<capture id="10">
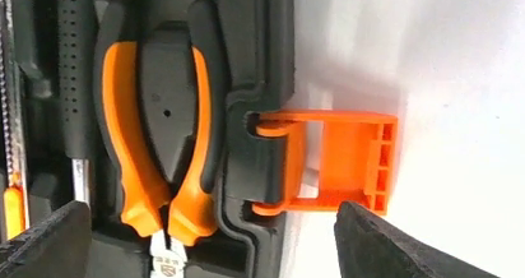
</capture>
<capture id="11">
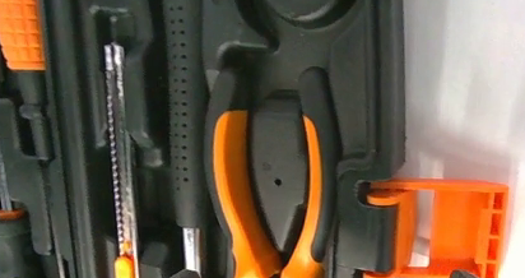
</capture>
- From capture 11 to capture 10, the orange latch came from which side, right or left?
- Right
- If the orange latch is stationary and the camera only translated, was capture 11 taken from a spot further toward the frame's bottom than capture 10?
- No
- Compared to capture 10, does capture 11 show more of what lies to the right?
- No
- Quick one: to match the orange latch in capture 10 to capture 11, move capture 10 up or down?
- Down
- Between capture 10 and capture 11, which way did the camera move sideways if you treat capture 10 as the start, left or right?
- Left
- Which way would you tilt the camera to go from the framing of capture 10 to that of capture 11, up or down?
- Up
